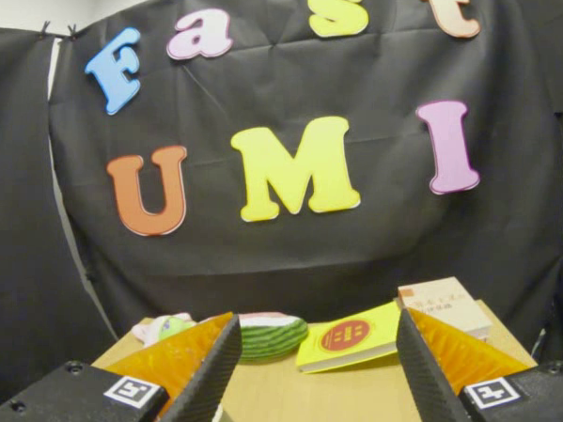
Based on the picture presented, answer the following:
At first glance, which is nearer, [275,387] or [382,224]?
[275,387]

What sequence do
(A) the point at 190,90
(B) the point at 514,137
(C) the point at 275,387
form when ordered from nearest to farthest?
(C) the point at 275,387 < (B) the point at 514,137 < (A) the point at 190,90

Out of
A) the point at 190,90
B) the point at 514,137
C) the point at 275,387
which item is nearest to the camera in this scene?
the point at 275,387

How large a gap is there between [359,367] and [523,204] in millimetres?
759

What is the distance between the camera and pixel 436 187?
0.830m

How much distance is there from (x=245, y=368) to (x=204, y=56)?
3.658ft

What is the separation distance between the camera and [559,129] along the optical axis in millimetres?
671

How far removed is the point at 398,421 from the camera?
0.424 metres

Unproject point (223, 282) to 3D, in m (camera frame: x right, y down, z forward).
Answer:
(-0.197, 0.269, 0.987)

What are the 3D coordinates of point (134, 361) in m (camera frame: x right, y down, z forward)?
(-0.059, 0.066, 0.096)

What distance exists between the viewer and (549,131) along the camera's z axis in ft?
2.251

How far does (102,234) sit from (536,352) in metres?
1.923

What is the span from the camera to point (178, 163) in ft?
3.249

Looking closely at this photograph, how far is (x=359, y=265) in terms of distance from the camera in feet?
2.944

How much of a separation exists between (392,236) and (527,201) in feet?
1.583

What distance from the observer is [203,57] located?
932mm

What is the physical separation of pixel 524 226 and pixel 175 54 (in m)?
1.394

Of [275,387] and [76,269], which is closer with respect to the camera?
[275,387]

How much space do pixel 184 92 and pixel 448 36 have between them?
91.5 centimetres

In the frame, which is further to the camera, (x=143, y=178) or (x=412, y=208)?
(x=143, y=178)

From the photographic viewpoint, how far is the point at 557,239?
2.432 feet

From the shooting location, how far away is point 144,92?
0.998 meters

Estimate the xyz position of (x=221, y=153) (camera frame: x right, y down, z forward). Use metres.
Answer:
(-0.197, -0.209, 0.965)
